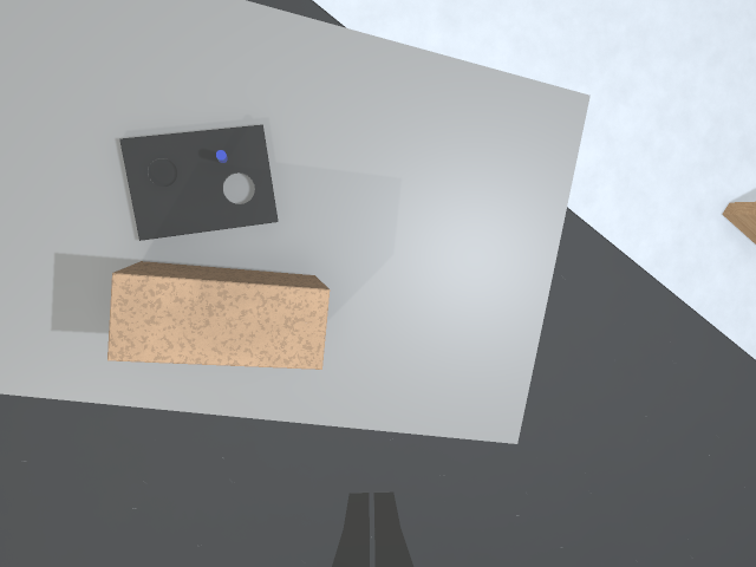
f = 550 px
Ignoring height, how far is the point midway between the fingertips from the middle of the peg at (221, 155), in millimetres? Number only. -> 109
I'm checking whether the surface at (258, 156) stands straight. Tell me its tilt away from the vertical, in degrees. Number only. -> 90
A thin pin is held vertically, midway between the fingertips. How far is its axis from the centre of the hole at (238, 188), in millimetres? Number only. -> 81
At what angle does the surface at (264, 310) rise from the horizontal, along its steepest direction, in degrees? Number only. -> 0
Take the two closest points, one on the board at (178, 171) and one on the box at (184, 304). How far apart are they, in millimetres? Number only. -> 17
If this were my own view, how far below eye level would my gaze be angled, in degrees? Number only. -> 75
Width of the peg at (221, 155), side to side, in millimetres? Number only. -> 8
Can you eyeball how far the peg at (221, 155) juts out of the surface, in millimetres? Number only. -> 27
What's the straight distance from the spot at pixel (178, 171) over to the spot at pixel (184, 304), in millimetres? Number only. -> 134
